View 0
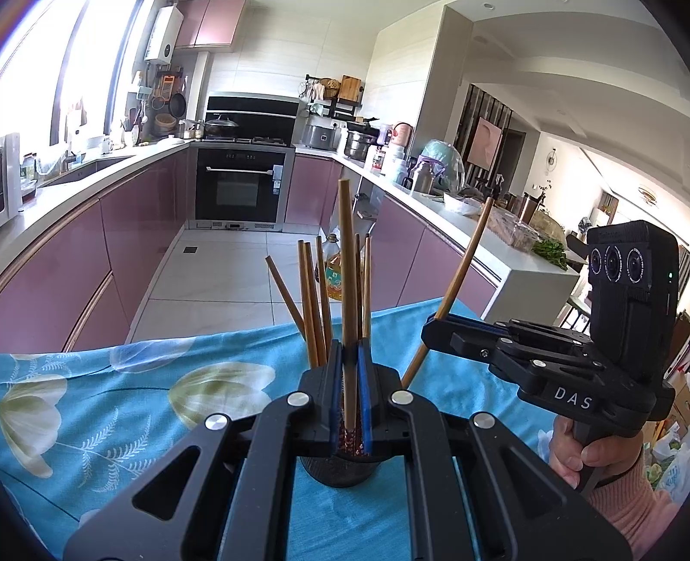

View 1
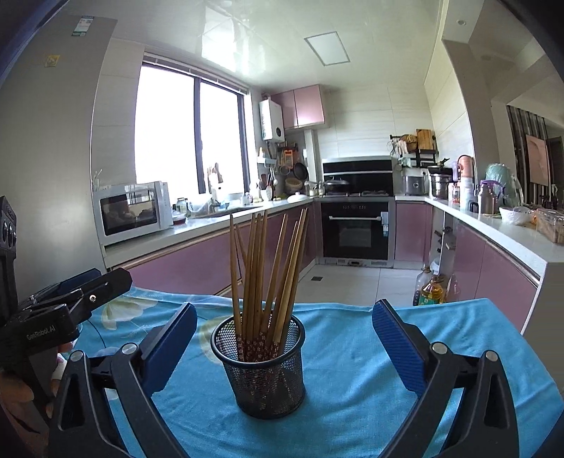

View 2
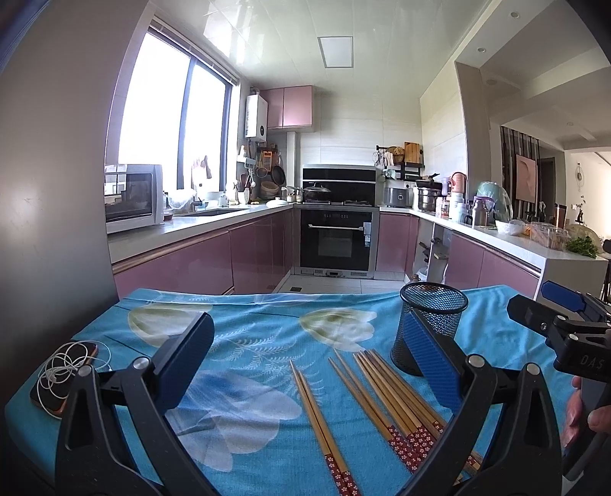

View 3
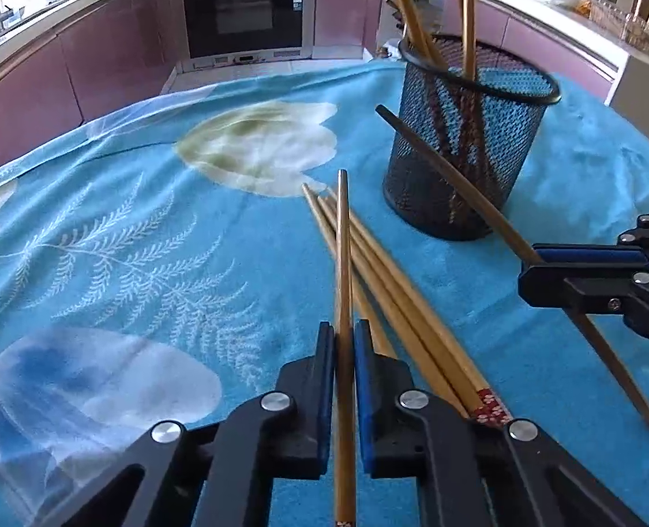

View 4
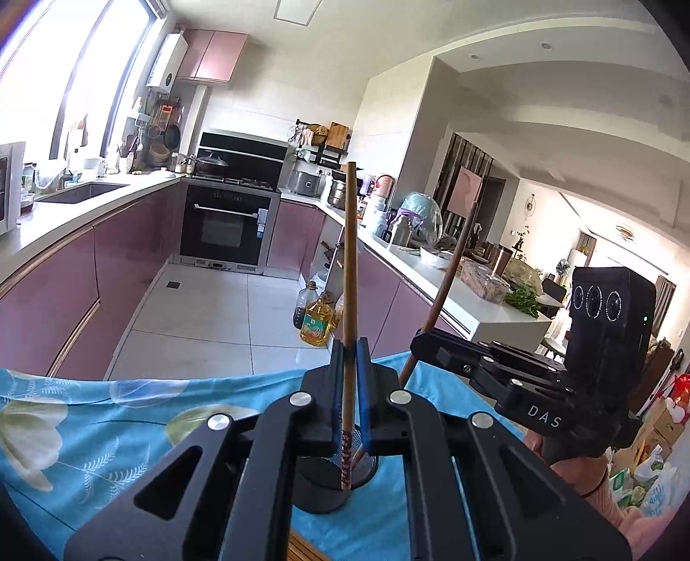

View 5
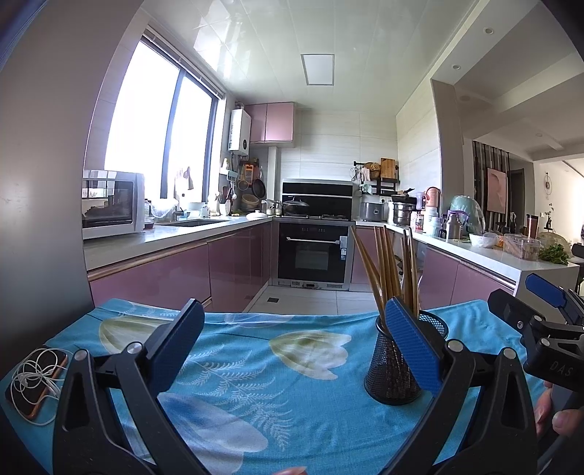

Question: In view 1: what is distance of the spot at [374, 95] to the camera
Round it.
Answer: 208 cm.

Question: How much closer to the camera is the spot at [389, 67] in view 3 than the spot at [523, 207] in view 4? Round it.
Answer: 347 cm.

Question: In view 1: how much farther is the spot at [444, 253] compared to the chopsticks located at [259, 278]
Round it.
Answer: 102 cm.

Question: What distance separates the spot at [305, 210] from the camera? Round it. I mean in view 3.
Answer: 21 cm.

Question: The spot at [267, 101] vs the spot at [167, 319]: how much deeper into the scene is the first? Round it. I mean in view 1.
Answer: 184 cm.

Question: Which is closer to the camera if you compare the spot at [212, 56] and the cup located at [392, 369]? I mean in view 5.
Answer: The cup located at [392, 369].

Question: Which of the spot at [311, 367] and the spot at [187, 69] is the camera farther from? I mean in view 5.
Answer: The spot at [187, 69].

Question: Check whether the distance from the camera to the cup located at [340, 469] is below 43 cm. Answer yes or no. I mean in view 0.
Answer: Yes.

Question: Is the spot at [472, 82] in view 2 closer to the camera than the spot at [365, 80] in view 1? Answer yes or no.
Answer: Yes.

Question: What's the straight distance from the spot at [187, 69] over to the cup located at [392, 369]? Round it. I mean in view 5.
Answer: 230 cm.

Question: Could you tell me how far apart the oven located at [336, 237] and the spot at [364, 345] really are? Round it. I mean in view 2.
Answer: 216 cm.

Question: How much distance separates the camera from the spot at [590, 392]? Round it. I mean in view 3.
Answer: 13 cm.

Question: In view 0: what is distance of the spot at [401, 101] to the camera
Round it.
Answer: 160 cm.

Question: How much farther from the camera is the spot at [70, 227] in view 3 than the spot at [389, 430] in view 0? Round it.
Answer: 12 cm.

